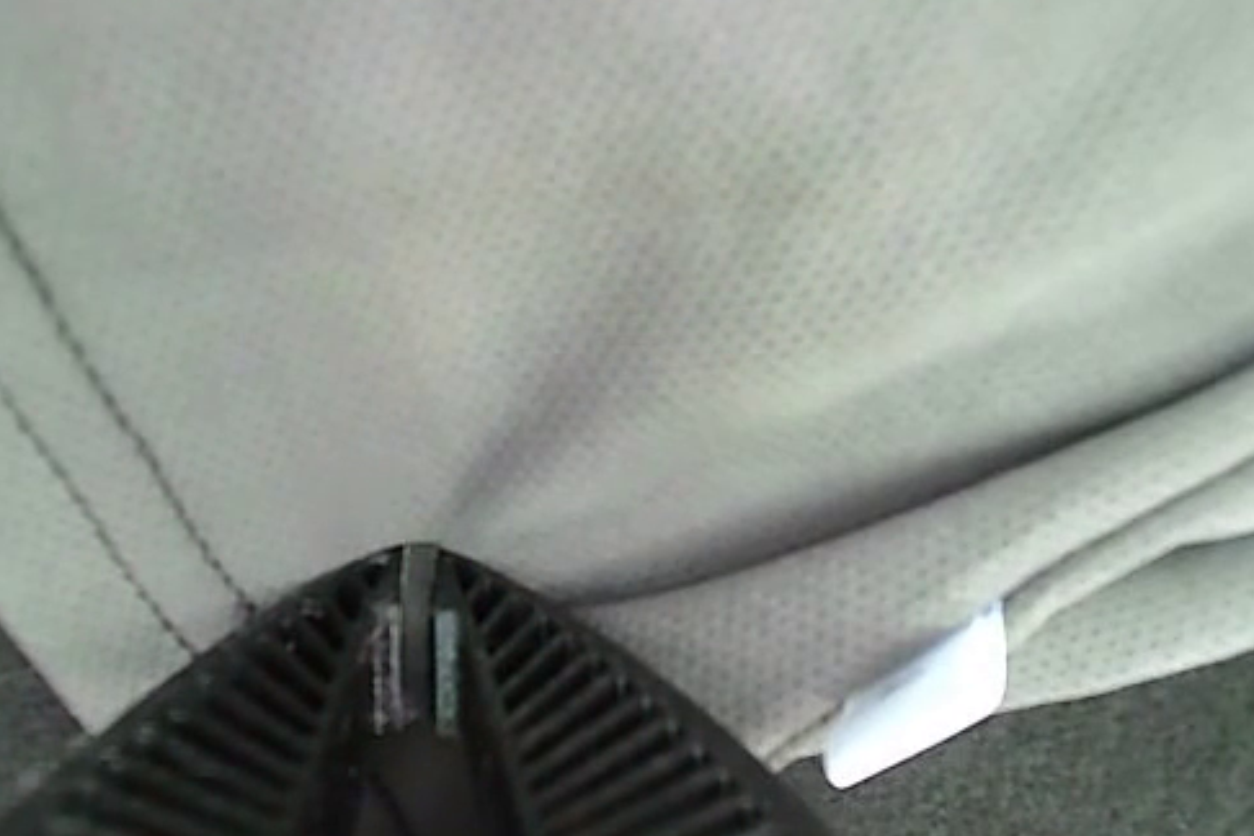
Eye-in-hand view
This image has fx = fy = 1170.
Depth estimate for the little white label near (922, 695), please. Roughly is fine. 16 cm
Longest visible extent of the little white label near (922, 695)? Roughly is fine. 3 cm
